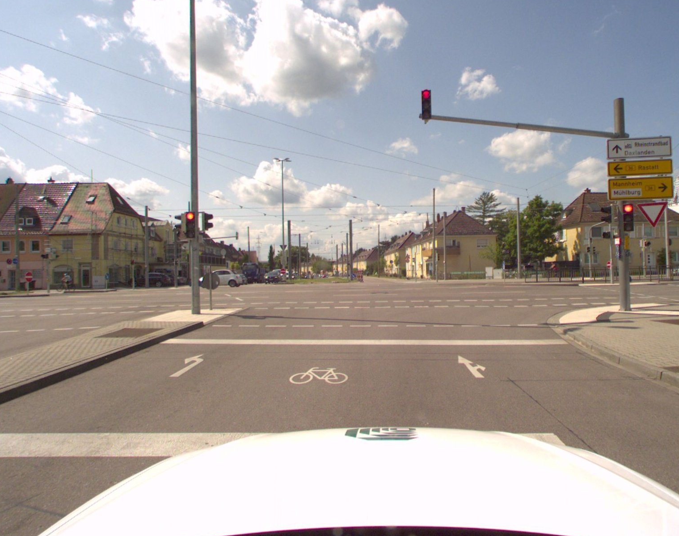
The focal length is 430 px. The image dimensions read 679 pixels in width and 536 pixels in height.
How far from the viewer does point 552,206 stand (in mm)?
46072

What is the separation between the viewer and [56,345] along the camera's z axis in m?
8.28

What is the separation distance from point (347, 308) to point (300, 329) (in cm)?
435

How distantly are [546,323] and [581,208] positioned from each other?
146 ft

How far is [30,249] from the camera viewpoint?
51.5 metres

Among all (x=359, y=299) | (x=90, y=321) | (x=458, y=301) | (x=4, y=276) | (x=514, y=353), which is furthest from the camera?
(x=4, y=276)

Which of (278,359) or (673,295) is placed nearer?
(278,359)

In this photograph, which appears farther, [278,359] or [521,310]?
[521,310]

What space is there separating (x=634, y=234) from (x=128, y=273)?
60057 mm

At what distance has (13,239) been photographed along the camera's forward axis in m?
51.3

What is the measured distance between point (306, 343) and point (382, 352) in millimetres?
1682

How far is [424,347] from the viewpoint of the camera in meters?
7.94

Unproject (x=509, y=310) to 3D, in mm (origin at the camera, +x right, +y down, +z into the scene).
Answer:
(5533, 1364, 13596)

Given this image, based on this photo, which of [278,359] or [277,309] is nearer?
[278,359]

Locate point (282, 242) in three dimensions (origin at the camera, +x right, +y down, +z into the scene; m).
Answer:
(-6.22, -2.92, 50.39)

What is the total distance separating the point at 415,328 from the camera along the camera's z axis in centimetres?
1038

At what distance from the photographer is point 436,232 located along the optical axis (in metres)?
64.8

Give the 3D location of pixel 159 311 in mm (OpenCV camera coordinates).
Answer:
(-6255, 1493, 15912)

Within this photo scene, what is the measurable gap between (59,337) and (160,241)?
58.0m

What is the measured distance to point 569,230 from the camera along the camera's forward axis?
48.7 meters

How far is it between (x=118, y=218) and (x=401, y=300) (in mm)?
48007

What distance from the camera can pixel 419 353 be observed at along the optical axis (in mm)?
7513

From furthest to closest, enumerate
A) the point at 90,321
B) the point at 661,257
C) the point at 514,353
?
the point at 661,257 > the point at 90,321 > the point at 514,353
